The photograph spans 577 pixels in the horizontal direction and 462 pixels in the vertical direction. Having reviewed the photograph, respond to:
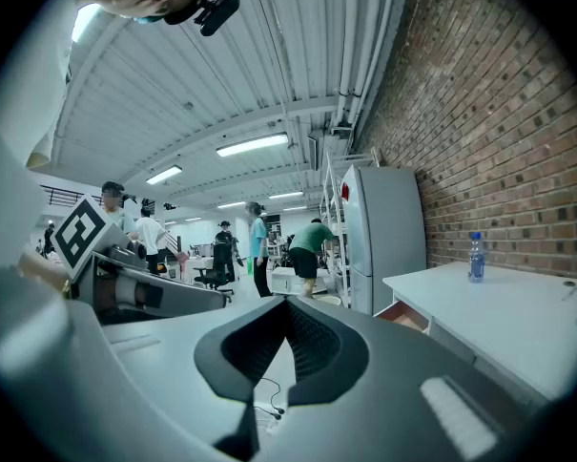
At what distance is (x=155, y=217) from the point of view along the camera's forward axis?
11.670ft

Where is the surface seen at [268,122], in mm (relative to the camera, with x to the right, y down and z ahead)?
(-318, -1730, 1979)

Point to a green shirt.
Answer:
[313, 241]

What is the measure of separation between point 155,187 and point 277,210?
3.702 meters

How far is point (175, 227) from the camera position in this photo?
4318 mm

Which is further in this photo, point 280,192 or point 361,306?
point 280,192

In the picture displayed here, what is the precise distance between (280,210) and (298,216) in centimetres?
52.9

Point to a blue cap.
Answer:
(475, 236)

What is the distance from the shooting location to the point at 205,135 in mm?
1831

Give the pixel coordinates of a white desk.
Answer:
(502, 317)

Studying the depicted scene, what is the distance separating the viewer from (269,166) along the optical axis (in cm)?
339.3

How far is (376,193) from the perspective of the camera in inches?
37.74

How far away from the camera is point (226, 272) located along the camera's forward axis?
2298 mm

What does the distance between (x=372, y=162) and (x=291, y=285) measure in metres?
2.190

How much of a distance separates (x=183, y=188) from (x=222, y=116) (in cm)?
300.1

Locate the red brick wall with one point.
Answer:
(497, 132)

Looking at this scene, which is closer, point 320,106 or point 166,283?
point 166,283

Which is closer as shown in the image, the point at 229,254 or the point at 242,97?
the point at 242,97

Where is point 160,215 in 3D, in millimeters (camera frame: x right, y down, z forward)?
(-4029, -479, 3676)

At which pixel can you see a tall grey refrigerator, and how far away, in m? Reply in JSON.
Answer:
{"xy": [387, 231], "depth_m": 0.938}

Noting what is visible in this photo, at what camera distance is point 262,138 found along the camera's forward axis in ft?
6.131

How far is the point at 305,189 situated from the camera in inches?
159.41
